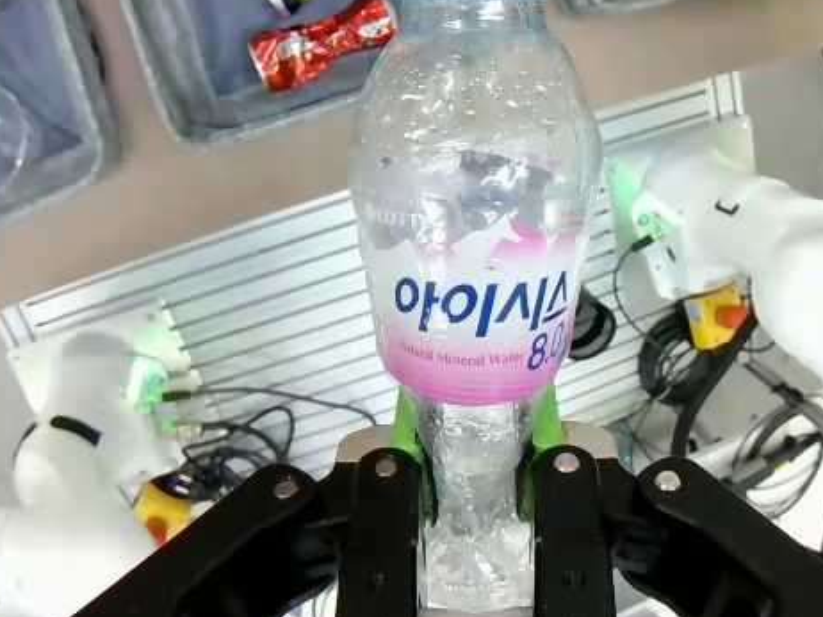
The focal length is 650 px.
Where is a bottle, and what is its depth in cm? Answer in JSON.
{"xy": [474, 159], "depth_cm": 9.8}
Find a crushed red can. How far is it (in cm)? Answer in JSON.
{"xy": [293, 54], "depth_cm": 51.3}
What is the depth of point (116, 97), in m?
0.53
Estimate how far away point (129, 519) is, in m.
0.48
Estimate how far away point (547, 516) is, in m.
0.10
